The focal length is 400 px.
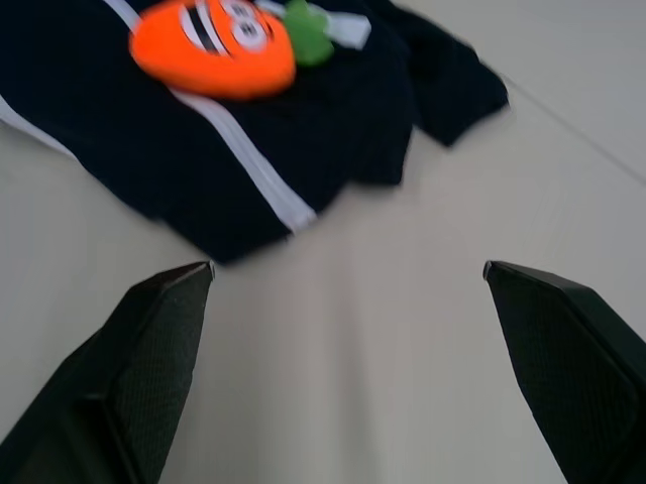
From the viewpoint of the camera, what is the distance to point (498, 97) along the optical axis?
0.990 feet

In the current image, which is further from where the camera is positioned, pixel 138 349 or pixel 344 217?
pixel 344 217

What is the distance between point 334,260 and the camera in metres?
0.225

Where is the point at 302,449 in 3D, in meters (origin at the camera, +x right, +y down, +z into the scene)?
(-0.006, 0.090, 0.171)

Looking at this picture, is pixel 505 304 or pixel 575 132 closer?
pixel 505 304

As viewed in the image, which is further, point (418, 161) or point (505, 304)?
point (418, 161)

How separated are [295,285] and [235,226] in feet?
0.146

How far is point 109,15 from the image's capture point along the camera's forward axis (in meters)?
0.245

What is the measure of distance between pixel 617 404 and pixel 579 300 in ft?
0.060

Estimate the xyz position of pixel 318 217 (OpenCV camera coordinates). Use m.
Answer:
(0.001, -0.015, 0.239)

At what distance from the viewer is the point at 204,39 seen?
22.3 cm

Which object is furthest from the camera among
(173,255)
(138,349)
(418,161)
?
(418,161)

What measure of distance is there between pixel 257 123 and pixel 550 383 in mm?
200

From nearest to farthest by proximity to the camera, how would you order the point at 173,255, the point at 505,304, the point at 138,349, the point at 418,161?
the point at 138,349 → the point at 505,304 → the point at 173,255 → the point at 418,161

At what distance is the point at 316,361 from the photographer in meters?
0.192

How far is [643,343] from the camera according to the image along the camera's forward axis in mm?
62

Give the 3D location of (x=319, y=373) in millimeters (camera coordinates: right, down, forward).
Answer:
(1, 63, 190)

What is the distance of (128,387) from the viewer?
0.059 metres

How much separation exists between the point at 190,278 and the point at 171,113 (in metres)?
0.169

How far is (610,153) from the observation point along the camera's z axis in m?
0.297

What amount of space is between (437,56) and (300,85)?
4.79 inches

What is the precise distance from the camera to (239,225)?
0.208 meters

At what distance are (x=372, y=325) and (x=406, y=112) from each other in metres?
0.143
